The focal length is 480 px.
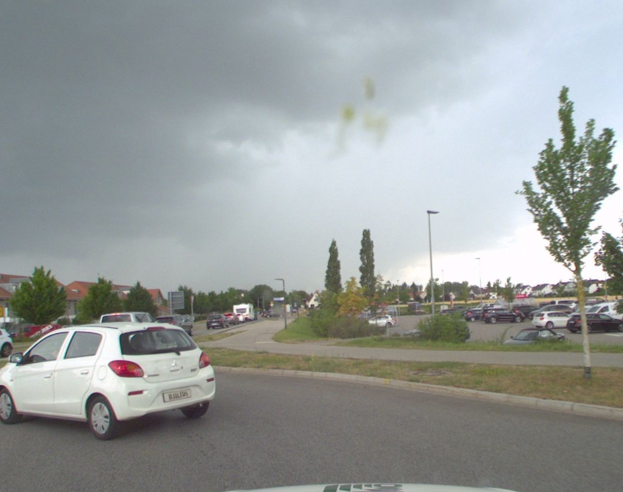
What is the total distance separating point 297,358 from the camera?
15.0 metres

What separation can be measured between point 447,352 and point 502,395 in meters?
7.38

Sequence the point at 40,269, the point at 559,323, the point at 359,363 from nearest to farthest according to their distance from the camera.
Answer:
1. the point at 359,363
2. the point at 559,323
3. the point at 40,269

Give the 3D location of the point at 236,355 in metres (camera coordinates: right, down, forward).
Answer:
(-2.69, 4.04, 17.87)

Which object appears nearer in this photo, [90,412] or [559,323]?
[90,412]

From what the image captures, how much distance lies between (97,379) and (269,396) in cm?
343

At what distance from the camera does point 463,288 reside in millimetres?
69929

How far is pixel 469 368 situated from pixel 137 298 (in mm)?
64188

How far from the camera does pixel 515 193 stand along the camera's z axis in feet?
30.2

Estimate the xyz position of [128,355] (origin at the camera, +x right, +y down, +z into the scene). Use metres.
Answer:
(-2.26, 1.37, 6.20)

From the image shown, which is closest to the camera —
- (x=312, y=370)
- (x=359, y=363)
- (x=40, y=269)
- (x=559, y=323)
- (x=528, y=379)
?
(x=528, y=379)

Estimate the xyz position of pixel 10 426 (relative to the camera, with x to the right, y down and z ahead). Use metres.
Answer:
(-4.47, 2.70, 7.46)

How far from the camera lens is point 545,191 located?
891 cm

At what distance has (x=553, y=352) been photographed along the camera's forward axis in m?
12.9

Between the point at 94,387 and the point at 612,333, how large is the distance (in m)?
33.5

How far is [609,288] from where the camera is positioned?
15958 mm

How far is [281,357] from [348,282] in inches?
1085

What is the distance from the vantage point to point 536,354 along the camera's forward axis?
12582 millimetres

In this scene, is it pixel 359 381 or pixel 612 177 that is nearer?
pixel 612 177

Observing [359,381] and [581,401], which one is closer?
[581,401]

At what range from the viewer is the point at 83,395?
6.44 m

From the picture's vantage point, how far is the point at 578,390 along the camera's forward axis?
23.9 ft

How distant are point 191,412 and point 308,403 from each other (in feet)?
6.87
